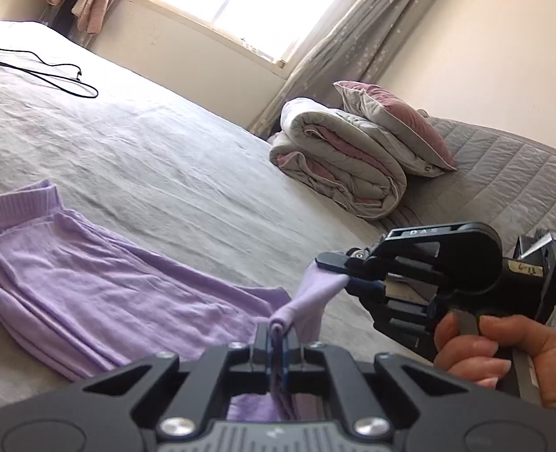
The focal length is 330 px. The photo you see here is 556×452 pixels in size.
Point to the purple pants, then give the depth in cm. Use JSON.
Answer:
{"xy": [101, 290], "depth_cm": 20.6}

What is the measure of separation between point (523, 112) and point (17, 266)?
1610 millimetres

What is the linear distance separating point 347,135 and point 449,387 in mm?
1126

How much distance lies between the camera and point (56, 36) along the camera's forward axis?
3.618 ft

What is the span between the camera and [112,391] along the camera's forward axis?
0.222 ft

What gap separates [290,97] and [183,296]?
234.4cm

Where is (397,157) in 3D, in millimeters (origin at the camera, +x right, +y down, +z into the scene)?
(445, -260, 1173)

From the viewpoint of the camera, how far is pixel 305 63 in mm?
2250

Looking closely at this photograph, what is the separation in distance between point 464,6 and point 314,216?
2287mm

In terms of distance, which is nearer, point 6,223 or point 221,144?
point 6,223

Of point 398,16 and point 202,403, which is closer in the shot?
point 202,403

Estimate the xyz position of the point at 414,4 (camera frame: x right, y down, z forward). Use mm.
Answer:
(1159, -1915, 2194)

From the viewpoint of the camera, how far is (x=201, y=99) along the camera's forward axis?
2.398 m

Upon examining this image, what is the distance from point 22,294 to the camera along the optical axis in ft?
0.500

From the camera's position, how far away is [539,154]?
882mm

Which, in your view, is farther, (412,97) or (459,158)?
(412,97)

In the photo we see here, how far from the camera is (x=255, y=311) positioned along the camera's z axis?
0.299 m

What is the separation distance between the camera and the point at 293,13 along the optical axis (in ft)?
7.673
